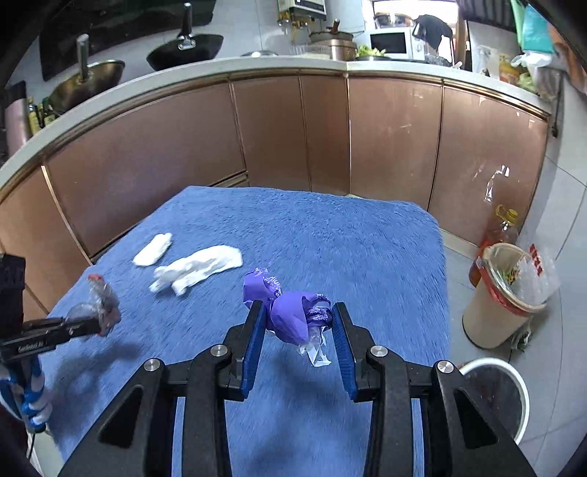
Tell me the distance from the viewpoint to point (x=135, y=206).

48.6cm, roughly.

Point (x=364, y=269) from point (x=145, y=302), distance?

It's about 28.7cm.

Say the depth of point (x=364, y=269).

26.0cm or so.

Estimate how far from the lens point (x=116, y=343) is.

19.7cm or so.

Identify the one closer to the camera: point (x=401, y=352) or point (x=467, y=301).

Point (x=401, y=352) is closer to the camera.

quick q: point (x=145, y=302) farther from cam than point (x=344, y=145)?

No

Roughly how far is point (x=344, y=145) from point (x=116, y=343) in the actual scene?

Looks like 111.0cm.

